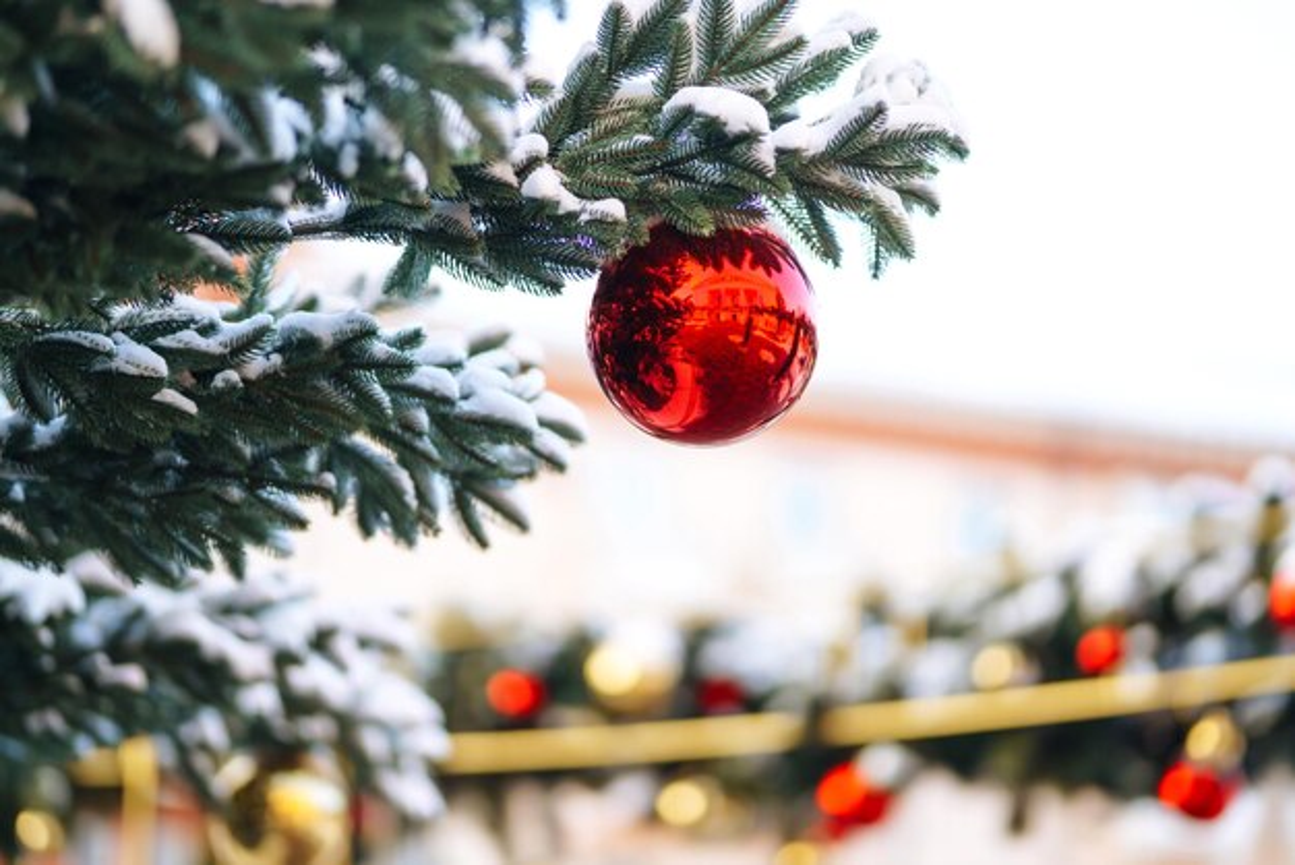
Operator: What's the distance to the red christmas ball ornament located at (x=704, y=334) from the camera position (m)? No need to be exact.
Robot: Roughly 1.08 m.
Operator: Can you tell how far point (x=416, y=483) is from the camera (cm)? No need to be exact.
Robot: I'd say 118 cm.
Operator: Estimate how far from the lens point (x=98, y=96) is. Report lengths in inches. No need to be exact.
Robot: About 37 in from the camera.
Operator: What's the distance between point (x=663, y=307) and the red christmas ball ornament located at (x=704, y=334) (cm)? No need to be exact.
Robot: 2 cm or so.
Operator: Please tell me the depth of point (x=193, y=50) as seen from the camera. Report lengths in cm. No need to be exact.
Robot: I'd estimate 89 cm.
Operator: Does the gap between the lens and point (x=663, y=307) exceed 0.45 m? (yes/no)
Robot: yes
